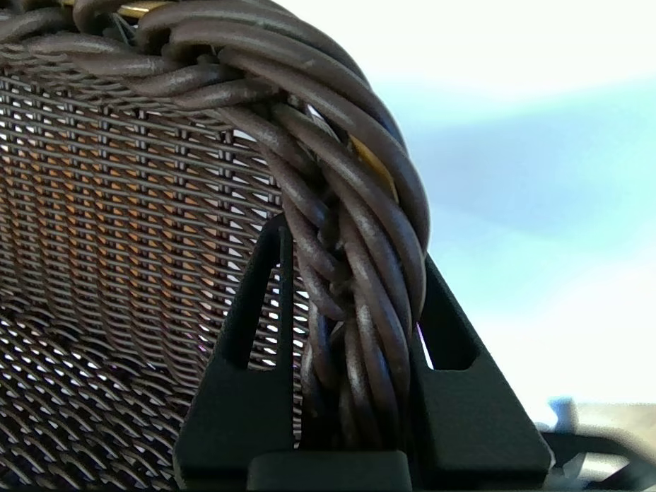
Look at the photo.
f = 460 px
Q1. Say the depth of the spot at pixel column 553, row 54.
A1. I'd say 31.9 cm.

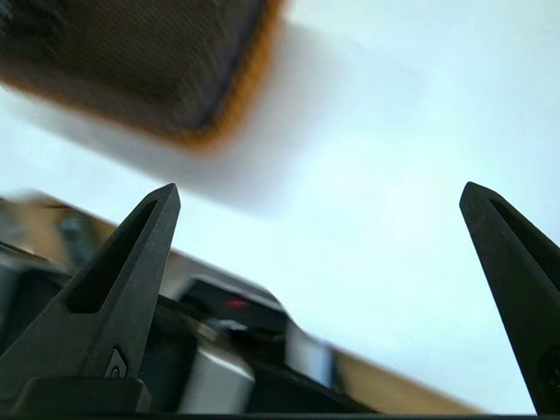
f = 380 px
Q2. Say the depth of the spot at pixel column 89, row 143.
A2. I'd say 48.0 cm.

